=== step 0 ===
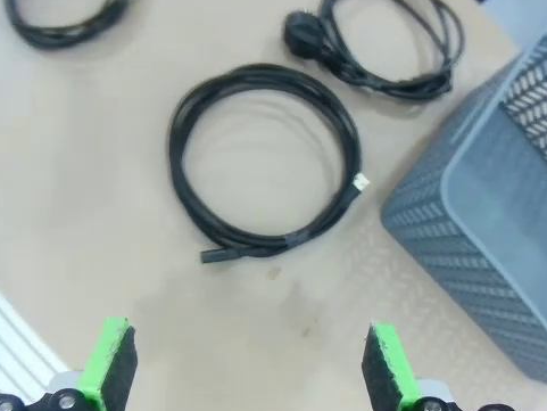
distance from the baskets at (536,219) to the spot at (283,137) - 291 millimeters
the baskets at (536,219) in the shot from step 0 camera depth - 392 millimeters
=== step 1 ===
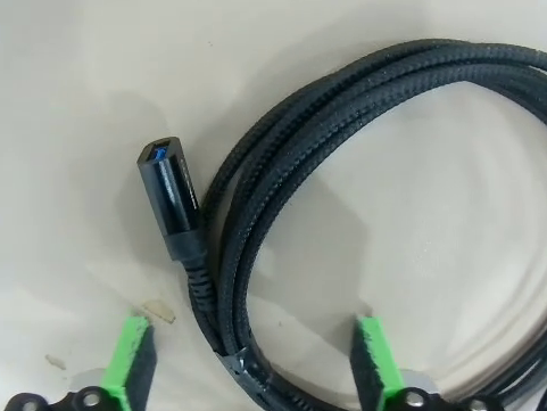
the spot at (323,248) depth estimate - 130 millimeters
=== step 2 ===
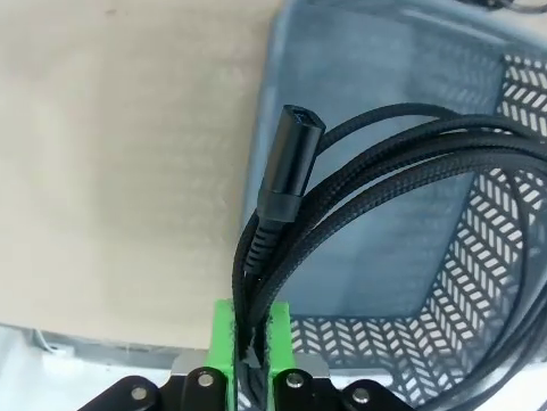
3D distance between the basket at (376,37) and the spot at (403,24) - 23 millimeters
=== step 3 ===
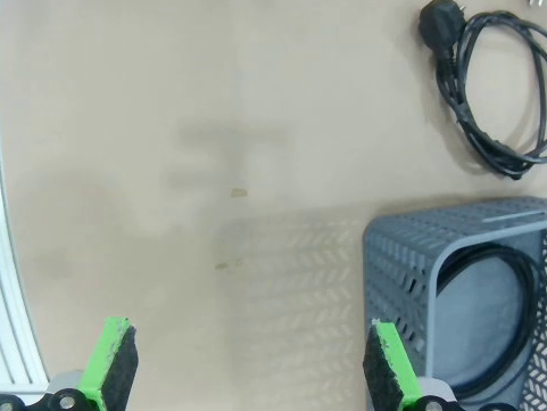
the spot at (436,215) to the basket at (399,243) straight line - 54 millimeters
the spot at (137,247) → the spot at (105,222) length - 32 millimeters
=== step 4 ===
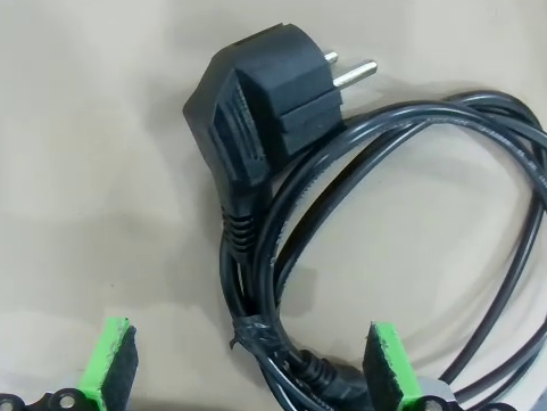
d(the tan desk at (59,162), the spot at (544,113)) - 188 millimeters
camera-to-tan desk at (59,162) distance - 130 millimeters
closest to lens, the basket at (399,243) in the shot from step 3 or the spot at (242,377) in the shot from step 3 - the basket at (399,243) in the shot from step 3
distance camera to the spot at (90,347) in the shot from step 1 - 144 millimeters
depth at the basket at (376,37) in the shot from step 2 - 286 millimeters
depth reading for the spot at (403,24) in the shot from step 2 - 282 millimeters
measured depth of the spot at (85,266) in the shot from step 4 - 146 millimeters
